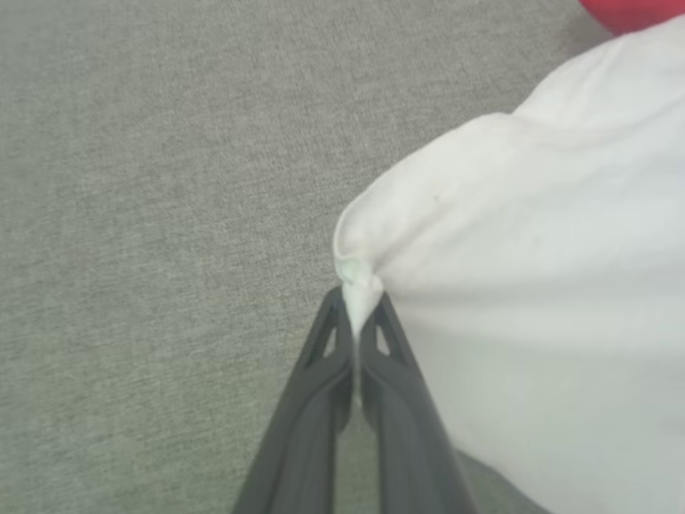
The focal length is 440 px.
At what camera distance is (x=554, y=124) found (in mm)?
138

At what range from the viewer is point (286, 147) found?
0.164 meters

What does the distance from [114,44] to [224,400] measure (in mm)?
170

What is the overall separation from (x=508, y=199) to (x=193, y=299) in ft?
0.340

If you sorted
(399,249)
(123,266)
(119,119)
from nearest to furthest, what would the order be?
1. (399,249)
2. (123,266)
3. (119,119)

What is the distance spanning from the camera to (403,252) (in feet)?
0.404

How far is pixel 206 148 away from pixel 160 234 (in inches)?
1.46

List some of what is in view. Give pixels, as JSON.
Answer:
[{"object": "garment", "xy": [607, 301]}]

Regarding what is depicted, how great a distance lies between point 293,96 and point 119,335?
0.107m

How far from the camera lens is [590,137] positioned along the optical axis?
0.134 meters

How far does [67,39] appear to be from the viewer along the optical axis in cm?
20.7

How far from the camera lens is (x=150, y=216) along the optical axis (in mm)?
158

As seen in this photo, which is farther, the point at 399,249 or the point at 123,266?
the point at 123,266

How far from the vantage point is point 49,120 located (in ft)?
0.603

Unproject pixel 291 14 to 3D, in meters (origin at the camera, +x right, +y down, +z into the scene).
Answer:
(-0.022, -0.107, 0.195)

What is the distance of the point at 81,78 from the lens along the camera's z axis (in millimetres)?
193

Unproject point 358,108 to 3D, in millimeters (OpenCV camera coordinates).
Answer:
(6, -57, 168)

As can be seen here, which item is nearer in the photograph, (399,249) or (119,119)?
(399,249)
